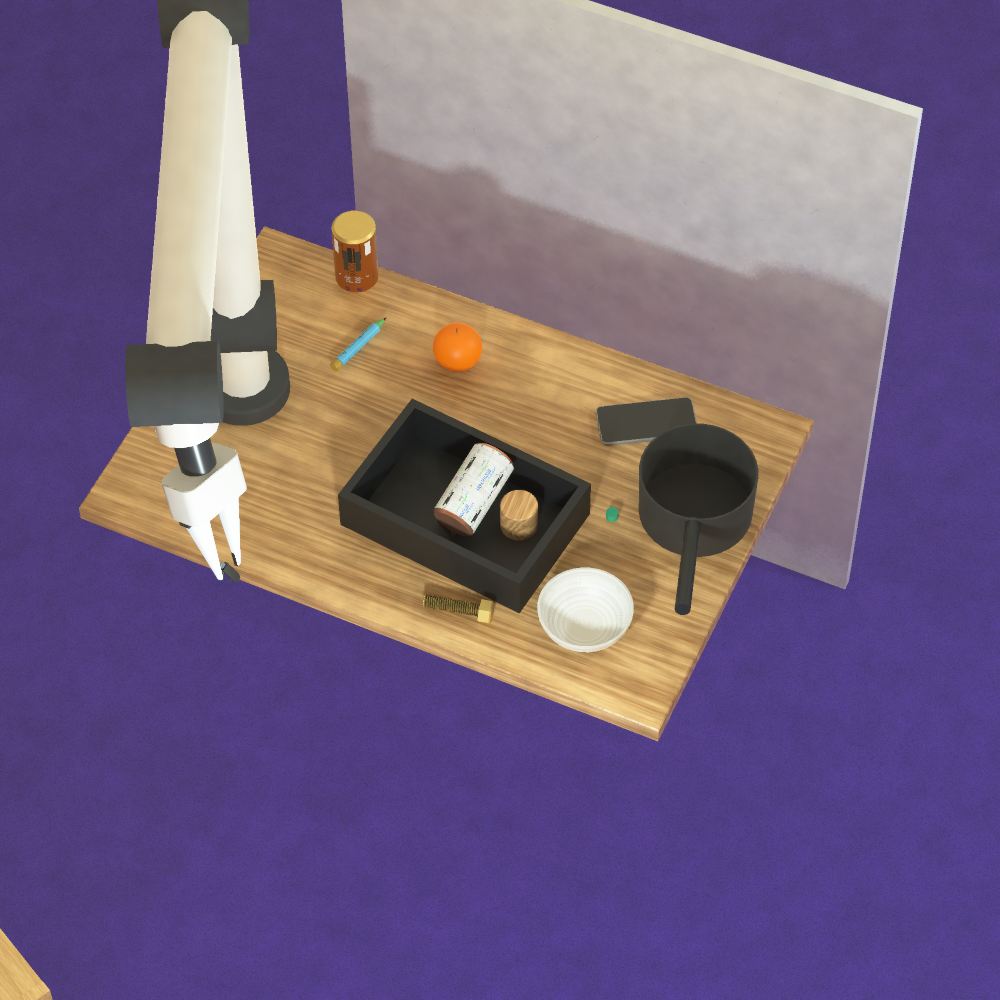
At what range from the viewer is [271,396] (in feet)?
14.747

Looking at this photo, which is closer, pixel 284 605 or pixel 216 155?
pixel 216 155

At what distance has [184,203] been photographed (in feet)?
12.635

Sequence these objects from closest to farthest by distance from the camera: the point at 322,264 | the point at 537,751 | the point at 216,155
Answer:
1. the point at 216,155
2. the point at 322,264
3. the point at 537,751

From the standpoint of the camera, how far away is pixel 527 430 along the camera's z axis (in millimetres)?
4500

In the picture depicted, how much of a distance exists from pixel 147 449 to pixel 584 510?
2.143 feet

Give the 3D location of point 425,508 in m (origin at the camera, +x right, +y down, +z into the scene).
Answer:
(-0.108, 0.012, 4.416)

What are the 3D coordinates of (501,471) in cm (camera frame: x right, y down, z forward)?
(0.2, -4.0, 433.2)

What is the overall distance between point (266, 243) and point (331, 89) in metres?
1.430

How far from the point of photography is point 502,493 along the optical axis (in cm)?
443.0

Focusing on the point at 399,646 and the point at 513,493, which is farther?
the point at 399,646

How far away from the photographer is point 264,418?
14.773ft

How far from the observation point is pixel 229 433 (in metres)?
4.500

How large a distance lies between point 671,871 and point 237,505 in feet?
4.666

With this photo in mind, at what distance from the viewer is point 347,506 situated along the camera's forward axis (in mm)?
4353

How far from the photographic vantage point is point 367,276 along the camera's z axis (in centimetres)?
462.5

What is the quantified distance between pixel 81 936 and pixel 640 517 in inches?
50.00

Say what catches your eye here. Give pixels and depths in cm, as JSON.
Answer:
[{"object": "can", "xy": [355, 251], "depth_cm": 456.9}, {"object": "bolt", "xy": [462, 607], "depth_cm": 429.4}]
